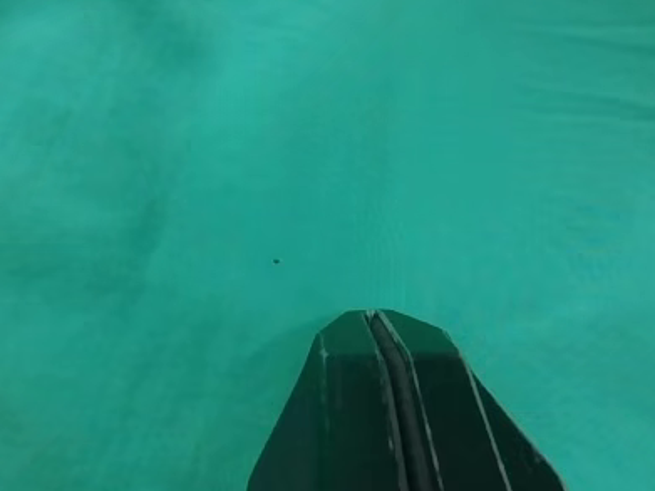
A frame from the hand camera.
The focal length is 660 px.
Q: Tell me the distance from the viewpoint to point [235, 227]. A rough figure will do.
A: 0.10 m
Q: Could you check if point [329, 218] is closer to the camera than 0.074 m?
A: no
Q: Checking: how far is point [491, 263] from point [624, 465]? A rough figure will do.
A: 0.04 m
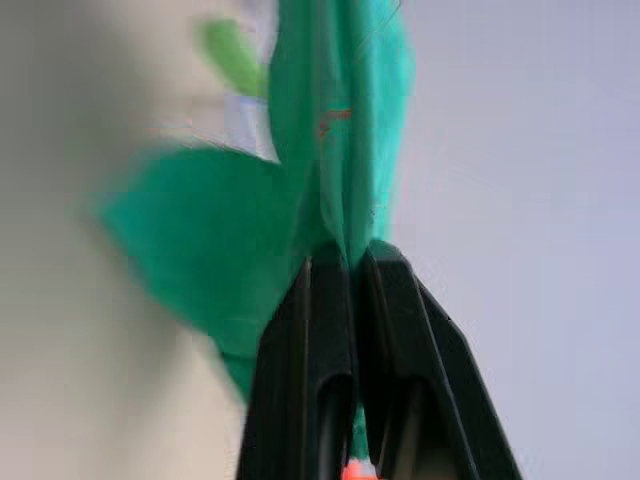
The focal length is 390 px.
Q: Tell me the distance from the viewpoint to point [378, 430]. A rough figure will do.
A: 0.06 m
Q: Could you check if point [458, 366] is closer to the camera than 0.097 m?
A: yes
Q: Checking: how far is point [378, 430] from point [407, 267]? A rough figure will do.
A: 0.03 m
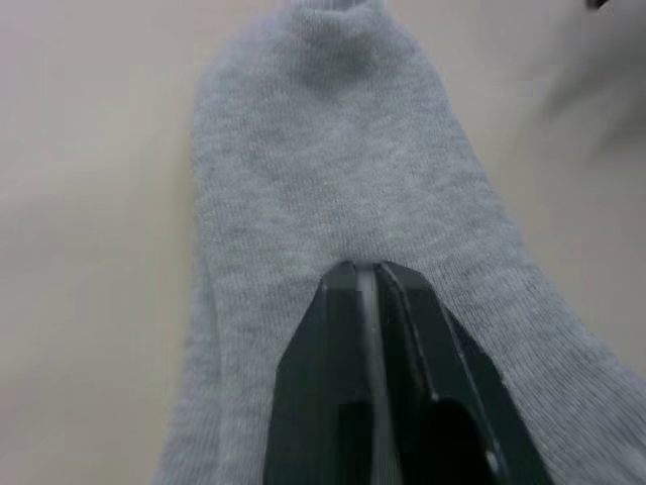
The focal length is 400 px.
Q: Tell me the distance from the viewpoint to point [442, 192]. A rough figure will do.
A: 0.11 m
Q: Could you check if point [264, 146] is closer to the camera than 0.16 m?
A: yes
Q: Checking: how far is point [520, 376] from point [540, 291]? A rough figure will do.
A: 0.02 m
